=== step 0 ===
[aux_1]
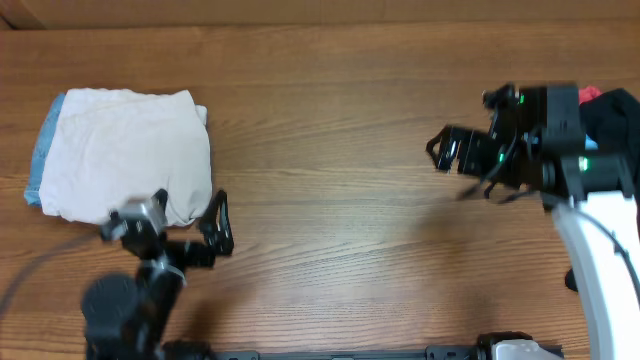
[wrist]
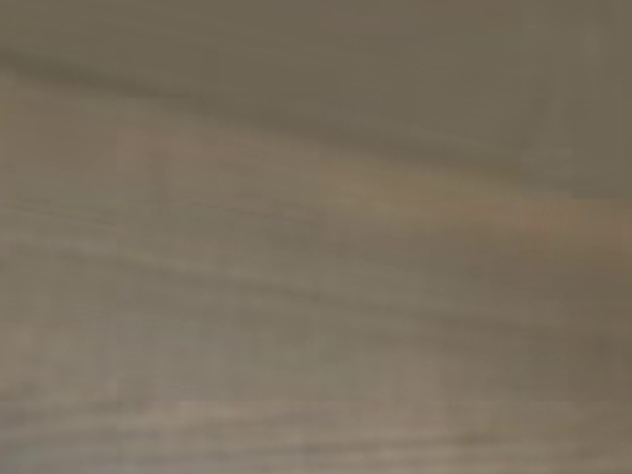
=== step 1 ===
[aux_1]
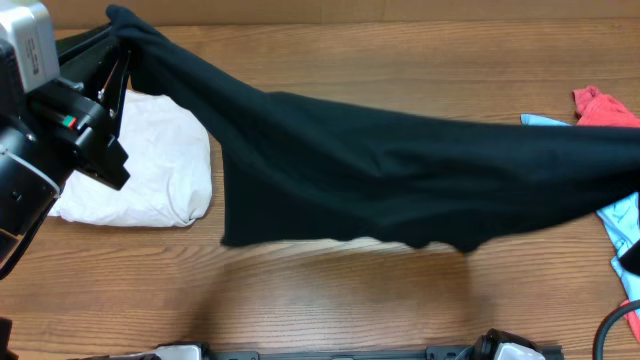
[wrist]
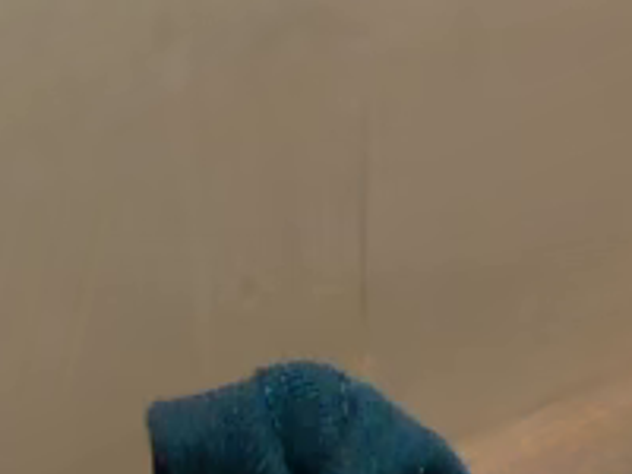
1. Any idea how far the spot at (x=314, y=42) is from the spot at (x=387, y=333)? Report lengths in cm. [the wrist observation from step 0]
20.6
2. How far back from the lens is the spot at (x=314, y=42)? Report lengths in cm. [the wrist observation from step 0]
67.6
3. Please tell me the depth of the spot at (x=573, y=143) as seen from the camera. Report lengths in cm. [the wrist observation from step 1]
84.5
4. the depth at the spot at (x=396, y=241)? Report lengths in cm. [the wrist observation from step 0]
65.9
